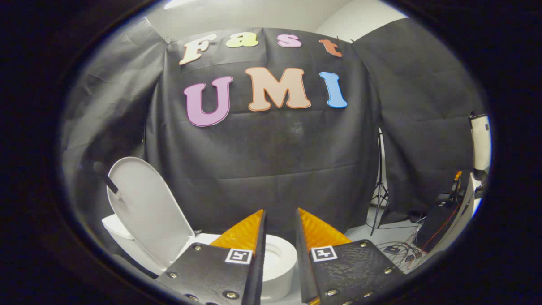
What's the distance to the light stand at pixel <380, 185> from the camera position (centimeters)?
The camera sees the light stand at pixel <380, 185> at a depth of 86.8 centimeters.

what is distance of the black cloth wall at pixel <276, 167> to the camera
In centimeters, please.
From the lens, the black cloth wall at pixel <276, 167> is about 77.3 centimeters away.

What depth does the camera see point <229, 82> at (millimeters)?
From where the picture was taken, point <229, 82> is about 749 millimeters away.

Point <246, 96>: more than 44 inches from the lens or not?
no

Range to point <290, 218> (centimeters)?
Seen from the camera, point <290, 218> lies at a depth of 76.4 centimeters.

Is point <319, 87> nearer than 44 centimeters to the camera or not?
no

